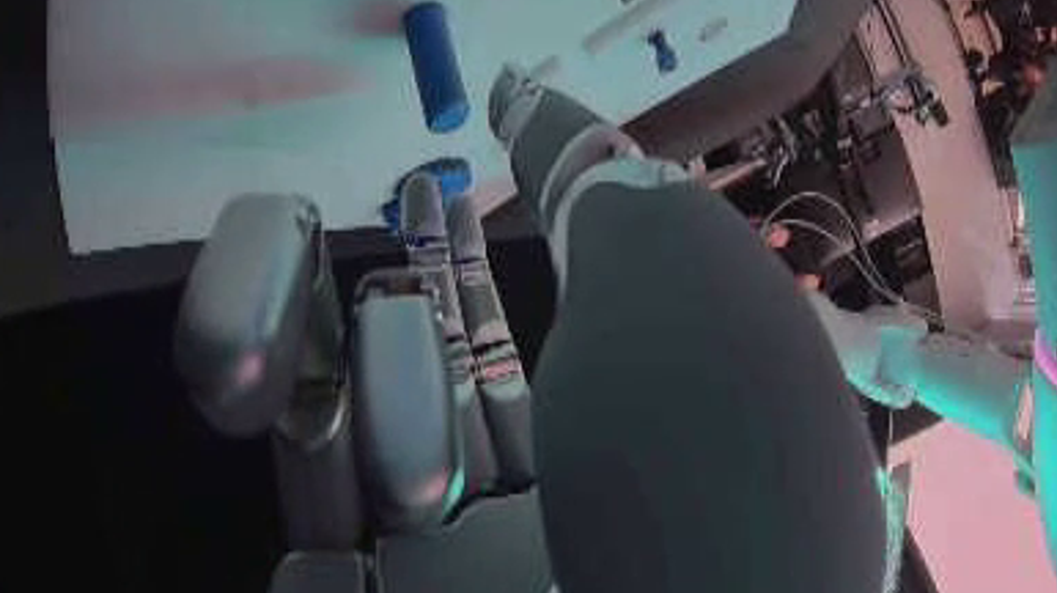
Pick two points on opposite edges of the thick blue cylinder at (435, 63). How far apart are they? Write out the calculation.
True size ≈ 4.2 cm
Opposite edges: (421, 4), (451, 129)
Size in pixels = sqrt((451 - 421)^2 + (129 - 4)^2) = 129 px
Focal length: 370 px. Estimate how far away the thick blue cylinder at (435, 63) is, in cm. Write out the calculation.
Distance from the camera = focal length * true size / size in pixels = 370 * 4.2 / 129 = 12.0 cm
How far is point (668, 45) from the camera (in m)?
0.205
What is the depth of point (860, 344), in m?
0.410
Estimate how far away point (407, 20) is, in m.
0.116
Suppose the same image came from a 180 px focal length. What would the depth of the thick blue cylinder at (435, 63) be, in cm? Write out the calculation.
Distance from the camera = focal length * true size / size in pixels = 180 * 4.2 / 129 = 5.9 cm
